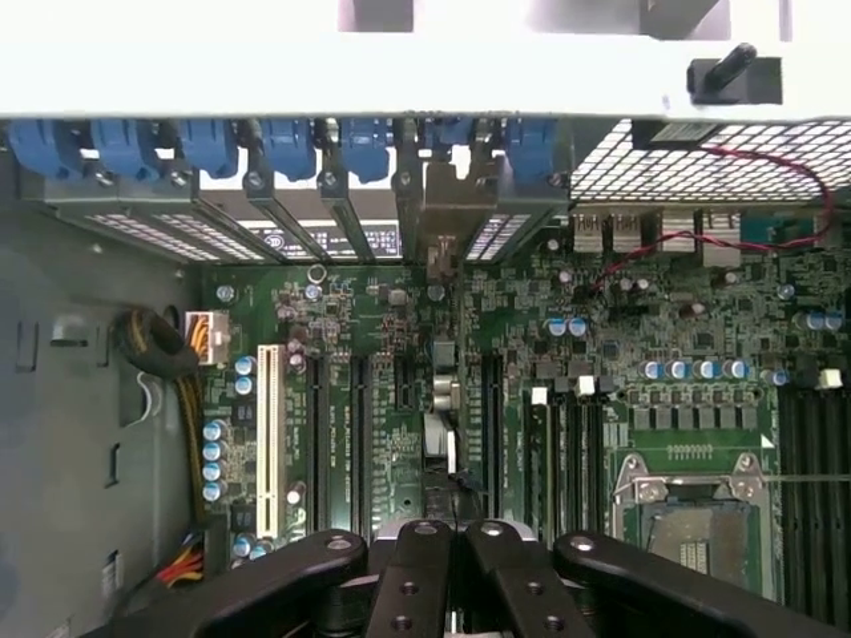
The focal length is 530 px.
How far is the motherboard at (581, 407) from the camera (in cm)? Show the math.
True size ≈ 30.3 cm
Edge pixels: (206, 384), (842, 424)
Size in pixels = √((842 − 206)² + (424 − 384)²) = 637 px
Distance = focal length × true size ÷ size in pixels = 530 × 30.3 ÷ 637 = 25.2 cm
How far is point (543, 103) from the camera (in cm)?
10.2
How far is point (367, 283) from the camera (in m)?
0.250
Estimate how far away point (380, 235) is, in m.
0.197
